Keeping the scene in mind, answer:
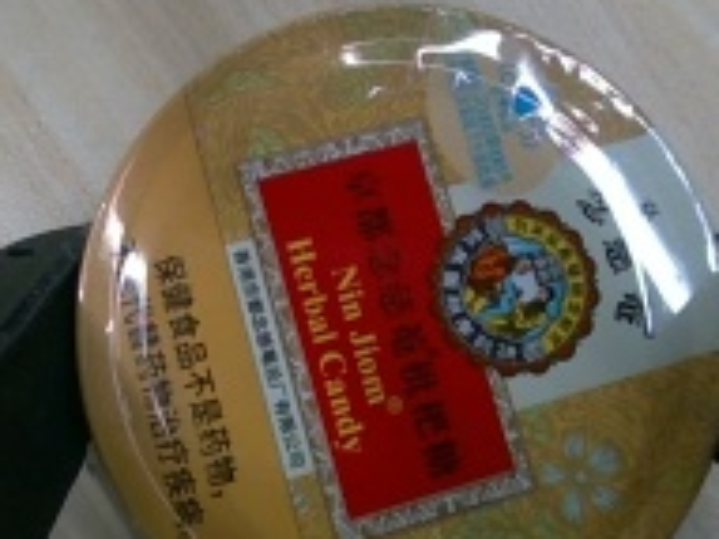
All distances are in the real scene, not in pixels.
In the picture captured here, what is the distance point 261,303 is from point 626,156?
0.141 feet

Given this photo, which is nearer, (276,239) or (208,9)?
(276,239)

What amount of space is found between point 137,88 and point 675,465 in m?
0.083

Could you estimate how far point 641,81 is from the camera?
0.403 feet

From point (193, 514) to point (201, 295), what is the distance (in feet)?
0.071

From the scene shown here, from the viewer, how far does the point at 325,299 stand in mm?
85

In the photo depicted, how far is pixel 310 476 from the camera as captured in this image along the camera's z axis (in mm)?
84

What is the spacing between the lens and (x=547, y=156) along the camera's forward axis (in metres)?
0.090

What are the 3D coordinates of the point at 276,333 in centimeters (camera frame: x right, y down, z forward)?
(-0.9, 0.7, 8.5)

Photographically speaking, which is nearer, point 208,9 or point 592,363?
point 592,363

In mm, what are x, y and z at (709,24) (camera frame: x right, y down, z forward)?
(53, -37, 125)

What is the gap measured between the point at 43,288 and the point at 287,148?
2.9 cm

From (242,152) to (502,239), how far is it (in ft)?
0.096

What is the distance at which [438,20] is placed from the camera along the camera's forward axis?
9.0 cm

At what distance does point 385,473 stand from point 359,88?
0.040m

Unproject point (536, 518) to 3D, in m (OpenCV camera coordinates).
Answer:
(0.018, 0.025, 0.086)

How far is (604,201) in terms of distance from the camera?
0.295ft

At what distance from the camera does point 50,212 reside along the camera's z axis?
0.364 ft

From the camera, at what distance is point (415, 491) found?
8.5cm

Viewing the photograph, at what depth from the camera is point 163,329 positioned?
3.28 inches
